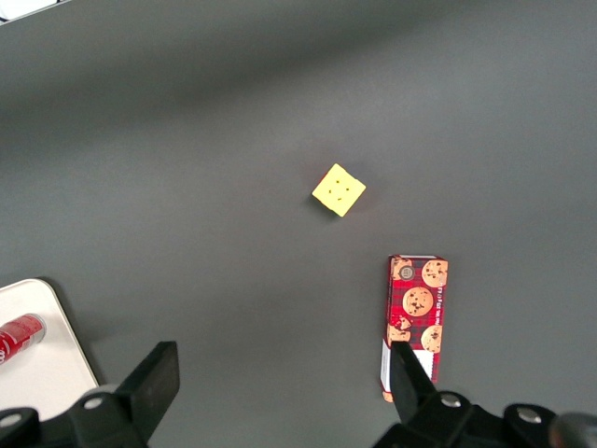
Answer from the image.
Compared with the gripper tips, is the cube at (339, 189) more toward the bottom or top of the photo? Top
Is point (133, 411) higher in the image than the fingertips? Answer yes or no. No
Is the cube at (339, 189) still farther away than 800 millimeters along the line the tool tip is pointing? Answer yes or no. No
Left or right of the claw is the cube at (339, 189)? Right
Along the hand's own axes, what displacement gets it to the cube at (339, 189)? Right: 60 millimeters, then up: 56 millimeters, then forward: 373 millimeters
